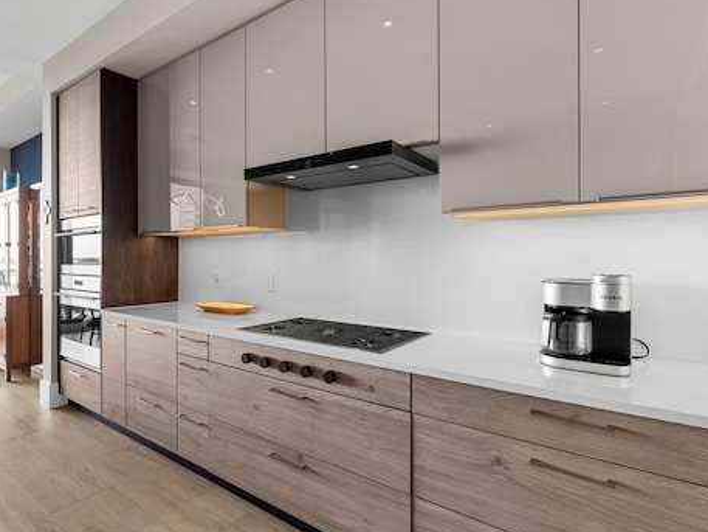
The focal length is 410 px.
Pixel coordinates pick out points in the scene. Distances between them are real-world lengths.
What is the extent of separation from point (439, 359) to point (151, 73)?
2895mm

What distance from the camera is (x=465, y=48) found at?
159 centimetres

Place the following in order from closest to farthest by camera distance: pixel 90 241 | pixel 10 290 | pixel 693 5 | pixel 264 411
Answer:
1. pixel 693 5
2. pixel 264 411
3. pixel 90 241
4. pixel 10 290

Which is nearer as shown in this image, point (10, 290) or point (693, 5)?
point (693, 5)

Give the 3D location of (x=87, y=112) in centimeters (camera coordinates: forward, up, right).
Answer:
(298, 113, -197)

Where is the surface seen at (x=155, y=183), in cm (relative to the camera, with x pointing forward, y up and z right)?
(289, 58, -142)

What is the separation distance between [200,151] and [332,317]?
1329 mm

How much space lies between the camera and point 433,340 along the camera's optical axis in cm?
183

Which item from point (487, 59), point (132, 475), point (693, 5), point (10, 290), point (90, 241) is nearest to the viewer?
point (693, 5)

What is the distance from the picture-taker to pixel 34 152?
5280 millimetres

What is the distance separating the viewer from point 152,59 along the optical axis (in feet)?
9.03

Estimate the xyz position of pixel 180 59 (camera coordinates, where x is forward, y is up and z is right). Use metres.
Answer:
(2.75, 1.39, -1.18)

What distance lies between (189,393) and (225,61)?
1937 mm

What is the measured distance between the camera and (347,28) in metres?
1.91

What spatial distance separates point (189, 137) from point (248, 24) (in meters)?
0.77

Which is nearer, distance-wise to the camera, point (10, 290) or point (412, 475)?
point (412, 475)

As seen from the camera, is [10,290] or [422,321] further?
[10,290]

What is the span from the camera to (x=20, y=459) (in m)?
2.38

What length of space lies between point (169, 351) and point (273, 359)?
0.88 metres

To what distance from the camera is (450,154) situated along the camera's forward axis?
1637 mm

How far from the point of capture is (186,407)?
2236 millimetres

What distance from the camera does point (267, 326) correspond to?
2.13 metres

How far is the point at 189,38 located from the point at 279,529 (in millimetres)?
2737
